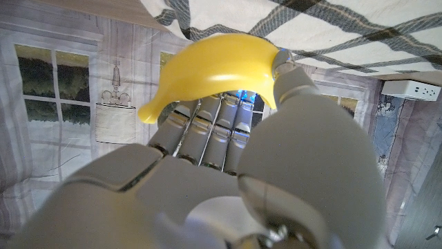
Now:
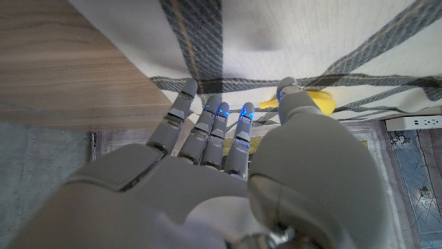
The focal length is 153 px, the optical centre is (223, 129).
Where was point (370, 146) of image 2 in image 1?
[358, 107]
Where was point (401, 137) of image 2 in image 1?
[388, 104]
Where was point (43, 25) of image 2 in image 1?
out of view
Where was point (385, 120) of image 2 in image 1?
[384, 81]
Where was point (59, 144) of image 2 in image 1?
out of view
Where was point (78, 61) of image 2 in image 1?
out of view
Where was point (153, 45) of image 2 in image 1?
out of view
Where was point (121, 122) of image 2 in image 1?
out of view
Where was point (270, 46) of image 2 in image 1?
out of view
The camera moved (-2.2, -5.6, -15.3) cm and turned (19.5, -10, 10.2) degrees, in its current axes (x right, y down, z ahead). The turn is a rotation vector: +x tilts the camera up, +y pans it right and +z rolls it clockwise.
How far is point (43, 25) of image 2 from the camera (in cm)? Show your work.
Match in image 1: out of view, so can't triangulate
Depth ≈ 12.2 cm
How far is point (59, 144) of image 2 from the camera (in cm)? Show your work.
Match in image 1: out of view, so can't triangulate
Depth ≈ 58.5 cm
